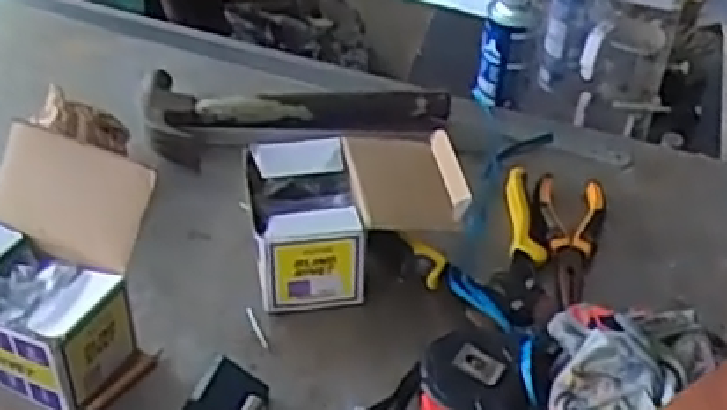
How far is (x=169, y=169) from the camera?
88.1 centimetres

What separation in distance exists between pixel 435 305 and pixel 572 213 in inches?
6.59

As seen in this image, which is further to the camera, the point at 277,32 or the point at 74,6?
the point at 277,32

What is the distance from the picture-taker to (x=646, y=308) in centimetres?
77.4

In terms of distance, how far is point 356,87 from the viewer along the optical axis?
96.4 centimetres

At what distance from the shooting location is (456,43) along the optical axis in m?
1.376

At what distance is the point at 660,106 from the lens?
128.3 centimetres

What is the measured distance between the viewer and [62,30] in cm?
103.4

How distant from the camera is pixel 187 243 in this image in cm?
83.5

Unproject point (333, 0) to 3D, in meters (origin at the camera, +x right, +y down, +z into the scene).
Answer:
(-0.070, -0.477, 2.315)

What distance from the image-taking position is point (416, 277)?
79.0cm

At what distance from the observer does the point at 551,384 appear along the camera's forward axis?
68.4 cm

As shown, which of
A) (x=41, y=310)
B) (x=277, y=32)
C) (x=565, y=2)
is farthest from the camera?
(x=277, y=32)

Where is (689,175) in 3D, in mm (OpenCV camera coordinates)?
(302, -28, 913)

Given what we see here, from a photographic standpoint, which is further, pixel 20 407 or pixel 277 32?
pixel 277 32

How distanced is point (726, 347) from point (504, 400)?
20.2cm

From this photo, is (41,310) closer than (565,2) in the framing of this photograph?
Yes

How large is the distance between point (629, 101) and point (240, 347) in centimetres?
73.8

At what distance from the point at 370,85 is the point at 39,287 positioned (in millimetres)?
411

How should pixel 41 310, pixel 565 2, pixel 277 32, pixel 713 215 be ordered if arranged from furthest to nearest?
pixel 277 32 > pixel 565 2 > pixel 713 215 > pixel 41 310

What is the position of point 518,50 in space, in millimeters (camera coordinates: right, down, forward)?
(181, -181, 1156)

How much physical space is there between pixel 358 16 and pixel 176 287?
5.250 feet

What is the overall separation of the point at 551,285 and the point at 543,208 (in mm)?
89
